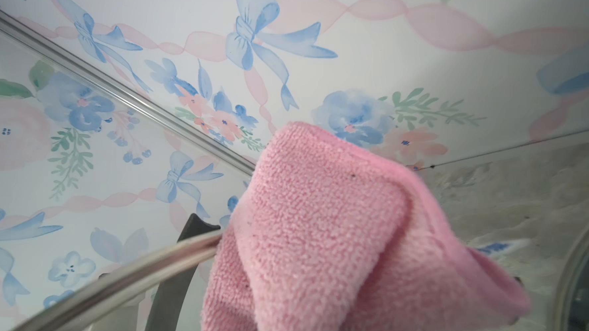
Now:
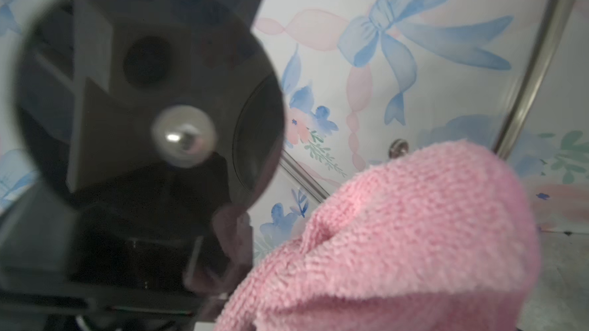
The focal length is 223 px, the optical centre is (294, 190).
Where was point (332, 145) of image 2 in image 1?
[260, 135]
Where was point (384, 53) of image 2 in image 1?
[259, 57]
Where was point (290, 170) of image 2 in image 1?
[237, 165]
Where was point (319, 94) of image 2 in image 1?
[232, 96]
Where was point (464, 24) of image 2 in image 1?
[296, 30]
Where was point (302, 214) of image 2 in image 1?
hidden
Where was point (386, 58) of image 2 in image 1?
[262, 60]
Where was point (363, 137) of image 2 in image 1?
[278, 124]
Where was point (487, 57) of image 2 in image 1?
[321, 50]
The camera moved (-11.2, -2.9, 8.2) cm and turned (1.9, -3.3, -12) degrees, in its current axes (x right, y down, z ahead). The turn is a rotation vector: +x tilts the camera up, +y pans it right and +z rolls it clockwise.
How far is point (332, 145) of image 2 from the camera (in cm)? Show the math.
Same point in image 1: (260, 135)
Lens distortion: small
Without the rotation = (260, 135) rotated by (-1.9, 3.3, 12) degrees = (284, 139)
Shift in x = 284 - 332 = -48 px
Pixels from centre = 284 - 294 = -10 px
Depth = (focal length · move right - pixels from centre · move ahead) / shift = (223 · (-11.2) - (-10) · 8.2) / (-48) = (-2497.6 - (-82)) / (-48) = -2415.6 / (-48) = 50.3 cm
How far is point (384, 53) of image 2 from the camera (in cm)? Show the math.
Same point in image 1: (259, 57)
Lens distortion: small, but non-square pixels can throw off triangulation
Depth by eye ≈ 29.2 cm
